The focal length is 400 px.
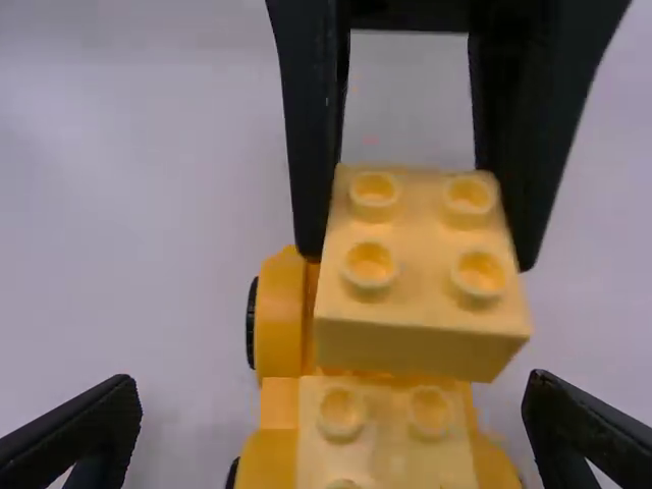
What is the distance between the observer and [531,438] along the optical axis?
0.091m

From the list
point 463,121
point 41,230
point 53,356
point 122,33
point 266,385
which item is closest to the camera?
point 266,385

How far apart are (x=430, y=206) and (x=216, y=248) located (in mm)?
94

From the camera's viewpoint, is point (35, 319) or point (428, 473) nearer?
point (428, 473)

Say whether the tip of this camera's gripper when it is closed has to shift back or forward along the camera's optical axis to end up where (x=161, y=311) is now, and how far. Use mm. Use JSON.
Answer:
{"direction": "forward", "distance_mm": 37}

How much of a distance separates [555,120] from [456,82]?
0.174m

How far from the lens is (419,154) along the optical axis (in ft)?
0.599

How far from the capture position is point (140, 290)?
13.6 cm

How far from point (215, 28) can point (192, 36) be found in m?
0.017

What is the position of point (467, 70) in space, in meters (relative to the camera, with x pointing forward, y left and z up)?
(0.229, -0.081, 0.103)

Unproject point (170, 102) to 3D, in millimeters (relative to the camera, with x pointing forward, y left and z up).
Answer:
(205, 81, 76)

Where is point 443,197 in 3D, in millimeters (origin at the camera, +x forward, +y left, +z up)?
(75, -22, 10)

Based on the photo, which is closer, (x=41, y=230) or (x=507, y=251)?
(x=507, y=251)

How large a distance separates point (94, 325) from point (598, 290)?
0.564 feet

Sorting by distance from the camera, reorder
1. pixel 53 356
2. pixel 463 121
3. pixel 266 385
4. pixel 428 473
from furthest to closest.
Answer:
pixel 463 121, pixel 53 356, pixel 266 385, pixel 428 473

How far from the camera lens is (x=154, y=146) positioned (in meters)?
0.183

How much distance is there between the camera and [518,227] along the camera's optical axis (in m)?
0.073

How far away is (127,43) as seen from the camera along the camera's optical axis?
24.2cm

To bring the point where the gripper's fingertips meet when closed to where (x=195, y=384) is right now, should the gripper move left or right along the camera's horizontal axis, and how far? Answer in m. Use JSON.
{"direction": "left", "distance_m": 0.040}

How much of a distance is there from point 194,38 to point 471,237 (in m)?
0.244

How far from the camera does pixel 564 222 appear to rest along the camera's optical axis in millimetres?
159

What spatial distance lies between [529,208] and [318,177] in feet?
0.126

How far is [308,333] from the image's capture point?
0.098 meters

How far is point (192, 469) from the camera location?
104 millimetres

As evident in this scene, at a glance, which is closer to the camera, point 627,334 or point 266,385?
point 266,385

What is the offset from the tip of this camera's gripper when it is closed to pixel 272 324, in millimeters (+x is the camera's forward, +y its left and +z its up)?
(1, 14, 17)

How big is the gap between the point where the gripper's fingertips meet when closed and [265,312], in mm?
25
